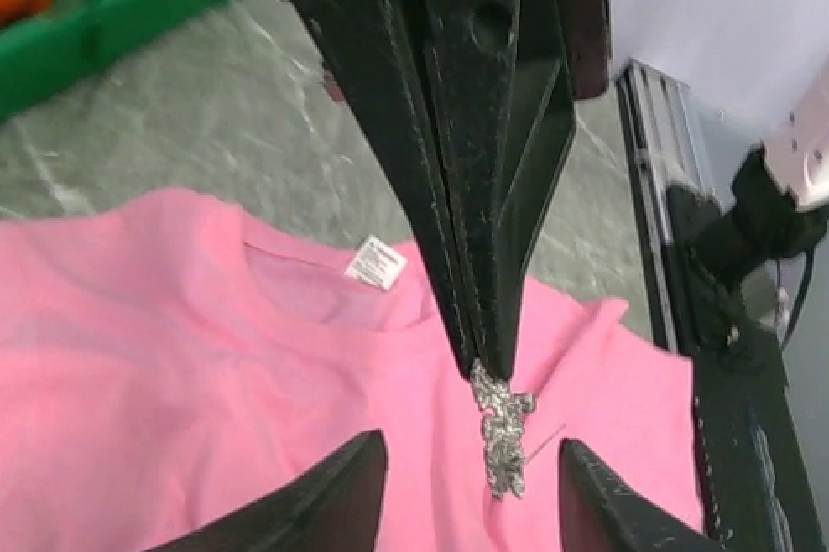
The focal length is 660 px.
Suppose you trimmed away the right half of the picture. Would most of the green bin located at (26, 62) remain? Yes
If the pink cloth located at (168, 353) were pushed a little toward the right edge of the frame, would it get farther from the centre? No
